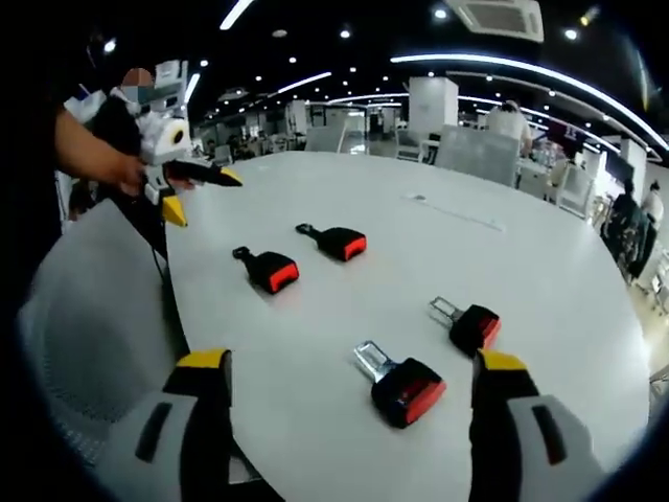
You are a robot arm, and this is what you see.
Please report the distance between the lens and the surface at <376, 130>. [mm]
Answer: I'd estimate 5466 mm.
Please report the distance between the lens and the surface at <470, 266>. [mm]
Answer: I'd estimate 310 mm.
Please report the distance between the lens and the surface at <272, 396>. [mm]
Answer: I'd estimate 161 mm.
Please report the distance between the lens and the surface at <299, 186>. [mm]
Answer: I'd estimate 701 mm.
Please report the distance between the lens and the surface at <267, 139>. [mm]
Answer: I'd estimate 5179 mm.
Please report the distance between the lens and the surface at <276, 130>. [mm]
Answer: I'd estimate 5658 mm.
